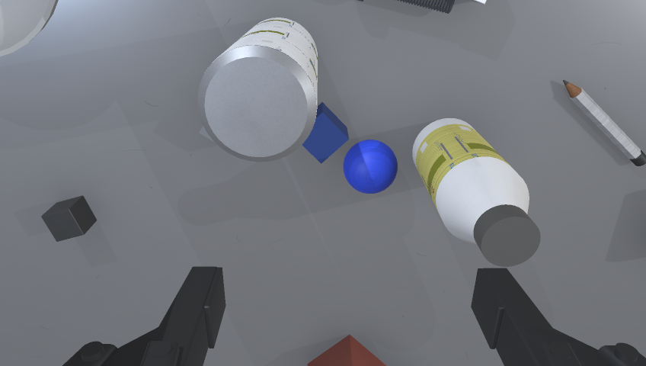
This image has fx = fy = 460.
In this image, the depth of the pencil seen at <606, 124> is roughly 33.5 cm.
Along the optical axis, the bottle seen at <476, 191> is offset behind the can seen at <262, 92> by 5.4 cm.
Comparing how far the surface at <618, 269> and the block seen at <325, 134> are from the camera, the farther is the surface at <618, 269>.
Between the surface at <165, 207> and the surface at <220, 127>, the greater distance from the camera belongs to the surface at <165, 207>.
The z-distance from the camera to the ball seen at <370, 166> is 31.6 cm.
